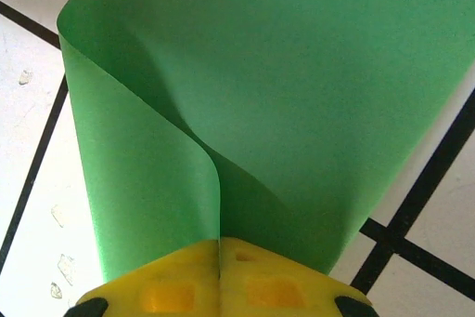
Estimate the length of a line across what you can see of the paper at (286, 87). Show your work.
True span: about 10.2 cm
Edge pixels: (69, 87), (455, 87)
Span in pixels = 455 - 69 = 386 px
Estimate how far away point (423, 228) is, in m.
0.076
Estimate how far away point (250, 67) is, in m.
0.090
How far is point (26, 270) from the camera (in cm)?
12.7
